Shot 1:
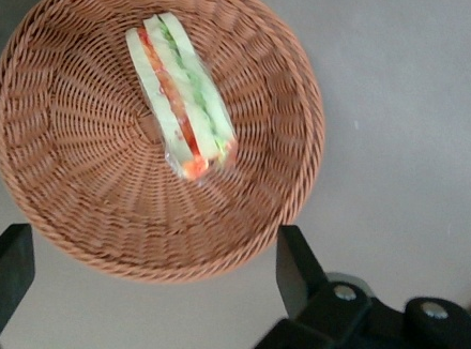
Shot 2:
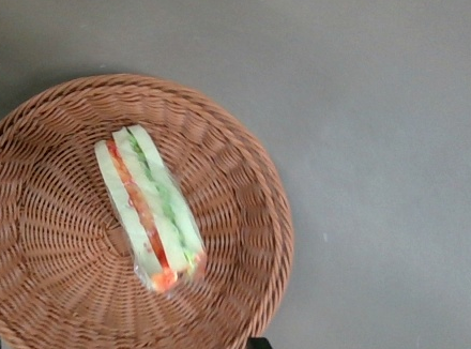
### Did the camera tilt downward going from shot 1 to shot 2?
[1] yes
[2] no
[2] no

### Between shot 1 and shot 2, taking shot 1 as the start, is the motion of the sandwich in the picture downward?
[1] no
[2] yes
[2] yes

